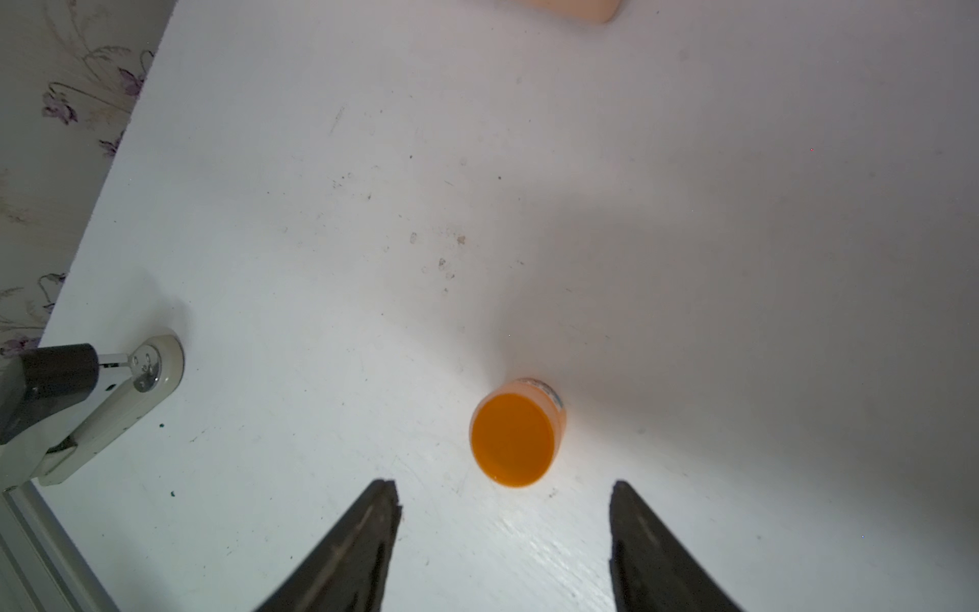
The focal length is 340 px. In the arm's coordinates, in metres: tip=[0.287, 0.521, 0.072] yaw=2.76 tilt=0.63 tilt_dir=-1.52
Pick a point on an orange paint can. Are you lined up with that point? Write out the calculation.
Orange paint can: pixel (518, 417)
Where the gripper would land if lowered vertically: (518, 465)
Gap right in the image ~ 0.000 m
Gap up in the image ~ 0.015 m
Image right, in the arm's axes = (cos(yaw), sin(yaw)) = (cos(2.76), sin(2.76)) = (-0.928, 0.372)
Image up, in the arm's axes = (-sin(yaw), cos(yaw)) = (-0.372, -0.928)
Move = gap right * image right + gap up * image up = 0.000 * (-0.928, 0.372) + 0.015 * (-0.372, -0.928) = (-0.006, -0.014) m
Target = tip + move = (0.287, 0.521) + (-0.006, -0.014) = (0.281, 0.507) m
Length of the move = sqrt((-0.006)**2 + (-0.014)**2) = 0.015 m
Lined up (within 0.02 m)? 0.015 < 0.02, so yes
